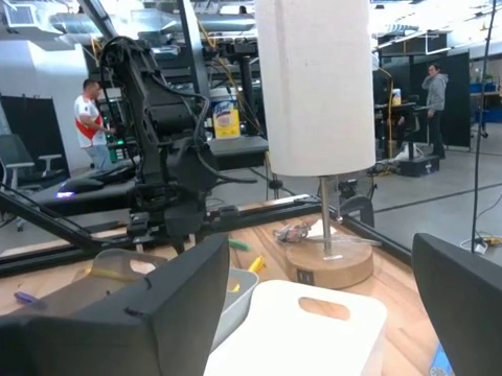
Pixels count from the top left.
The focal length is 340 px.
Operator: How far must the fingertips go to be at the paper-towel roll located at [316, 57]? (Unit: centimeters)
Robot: 33.4 centimeters
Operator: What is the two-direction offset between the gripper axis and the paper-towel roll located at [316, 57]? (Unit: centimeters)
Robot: right 1.9 centimeters, up 6.3 centimeters
